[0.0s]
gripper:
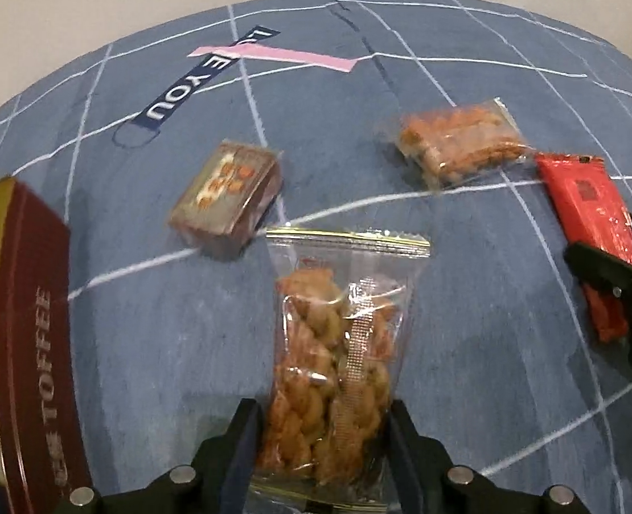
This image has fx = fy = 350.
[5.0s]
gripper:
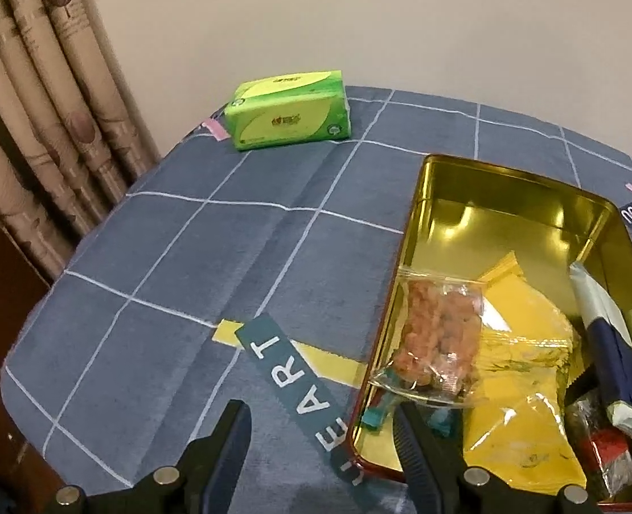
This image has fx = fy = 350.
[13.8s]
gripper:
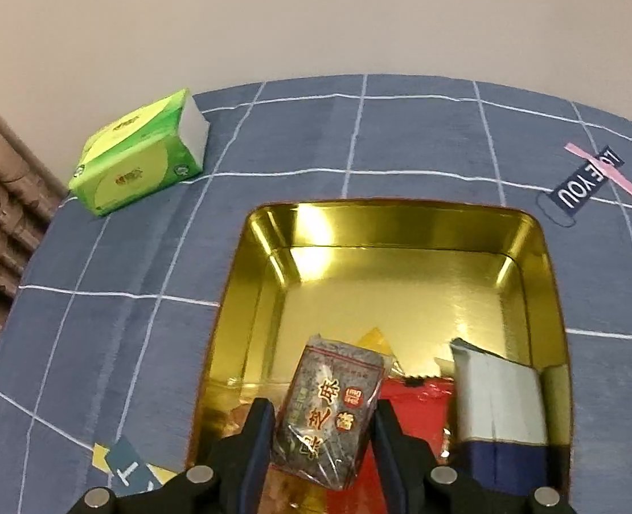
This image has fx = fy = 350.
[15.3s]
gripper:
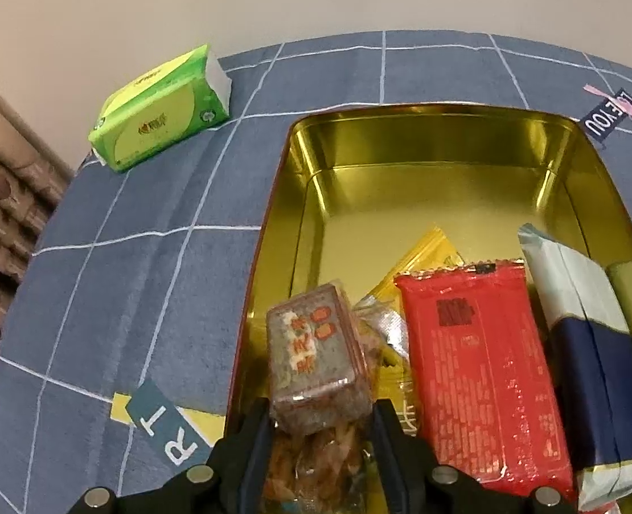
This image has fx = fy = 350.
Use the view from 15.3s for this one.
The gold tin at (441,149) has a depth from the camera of 8.1 in.
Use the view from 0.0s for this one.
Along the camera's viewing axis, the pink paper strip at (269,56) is 8.9 in out.
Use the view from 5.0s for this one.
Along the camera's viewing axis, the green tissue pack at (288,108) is 14.1 in out.
